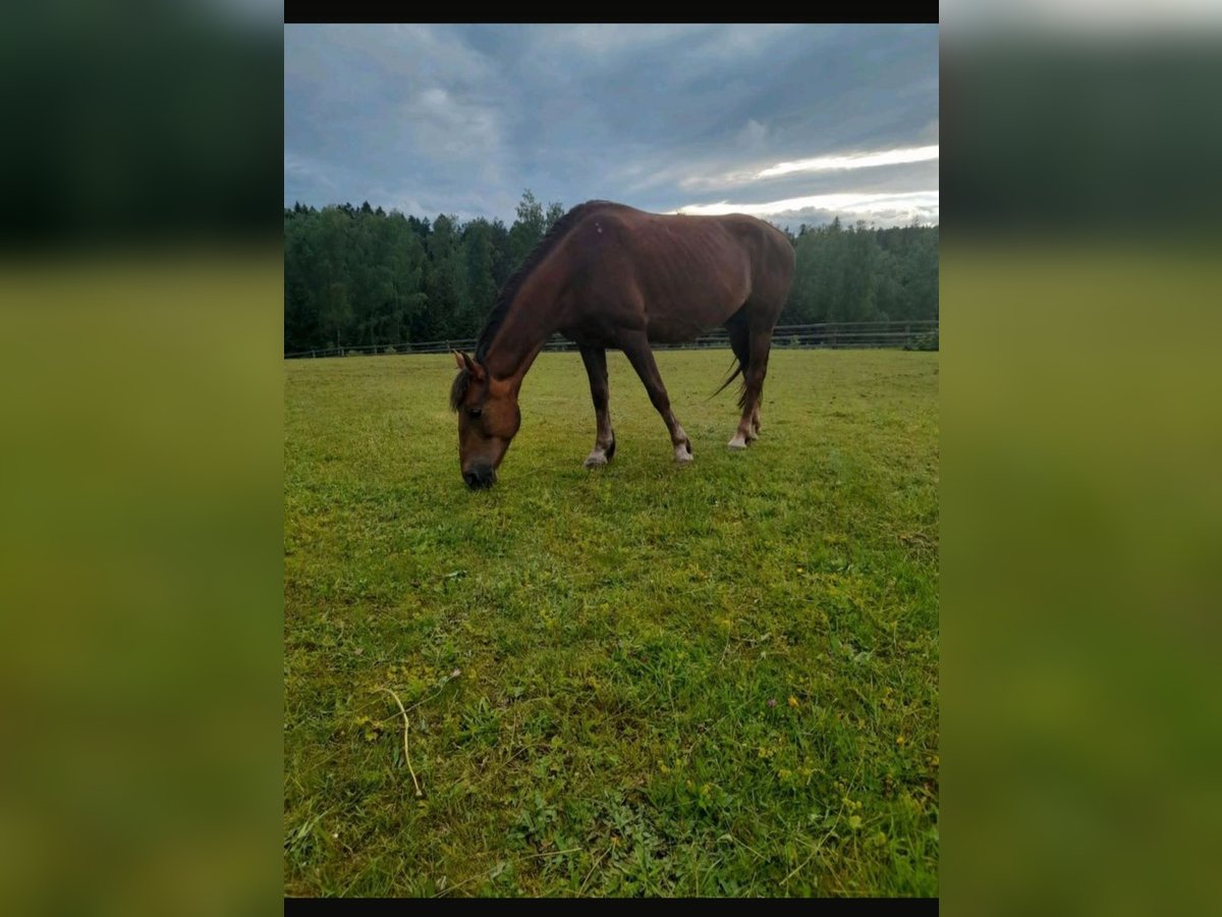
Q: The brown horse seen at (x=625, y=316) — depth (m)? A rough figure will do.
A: about 3.7 m
